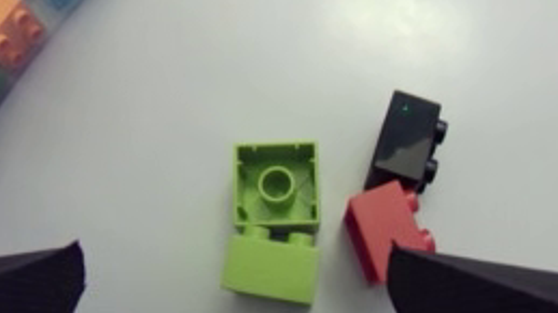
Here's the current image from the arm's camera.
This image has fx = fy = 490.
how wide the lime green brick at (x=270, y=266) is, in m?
0.019 m.
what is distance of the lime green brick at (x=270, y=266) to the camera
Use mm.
159 mm.
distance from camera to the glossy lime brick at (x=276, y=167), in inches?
7.1 in.
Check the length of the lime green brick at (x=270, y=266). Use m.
0.030 m.
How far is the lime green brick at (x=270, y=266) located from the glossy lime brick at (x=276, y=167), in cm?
3.9 cm.
